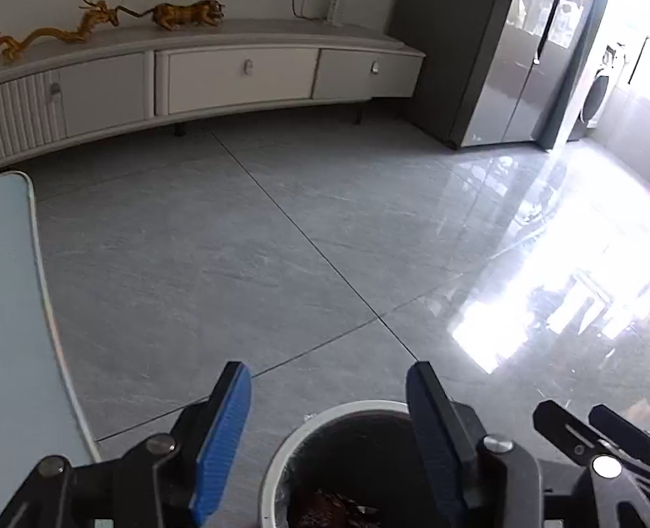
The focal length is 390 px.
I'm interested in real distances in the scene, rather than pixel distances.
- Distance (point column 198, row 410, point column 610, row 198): 255 cm.
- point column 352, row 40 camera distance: 132 cm.
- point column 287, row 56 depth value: 122 cm.
